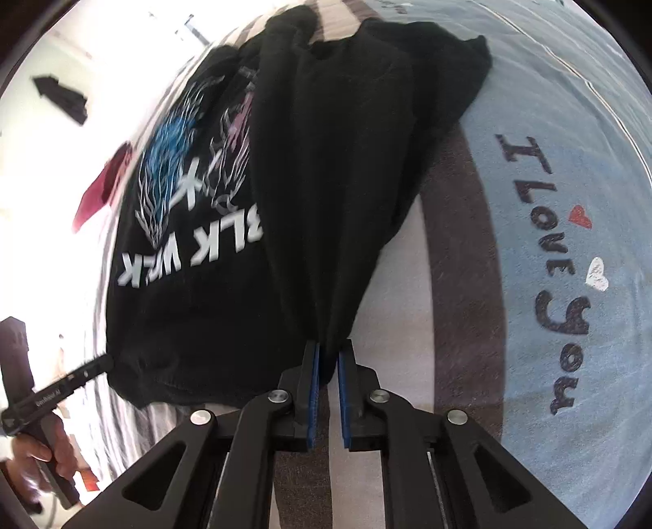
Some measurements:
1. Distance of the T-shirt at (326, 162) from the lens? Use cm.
13.2
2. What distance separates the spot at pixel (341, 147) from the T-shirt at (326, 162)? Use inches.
0.5
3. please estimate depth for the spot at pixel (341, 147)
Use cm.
13.1
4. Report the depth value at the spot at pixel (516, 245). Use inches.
5.0
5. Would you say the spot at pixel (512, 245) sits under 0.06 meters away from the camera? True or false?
False.
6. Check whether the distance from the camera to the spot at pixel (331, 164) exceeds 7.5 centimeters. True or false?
True.
